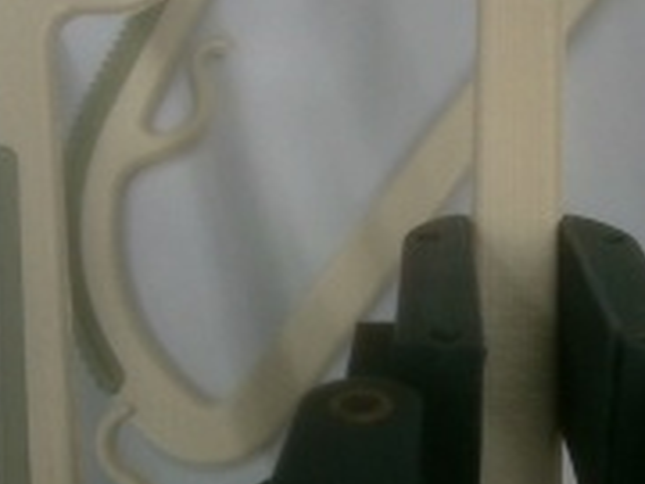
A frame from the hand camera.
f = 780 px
Can you see whether point x=231, y=374 or point x=557, y=202 is farther from the camera? -> point x=231, y=374
Can you see whether point x=335, y=482 or point x=44, y=295 is farther from the camera? -> point x=44, y=295
camera to point x=227, y=288 distance pls
No need to be exact. Don't use digits. -> one hundred sixty-nine millimetres
Estimate the distance from the camera to point x=44, y=120. No need to be exact. Don't use digits. -> one hundred seventy millimetres
Where along the depth axis is point x=37, y=98, counting from the camera? No need to be exact. Don't use digits. -> one hundred seventy-one millimetres
Report the point-to-point distance between point x=557, y=202 and point x=37, y=98. No need to be exact. Don't use digits. -> one hundred sixteen millimetres
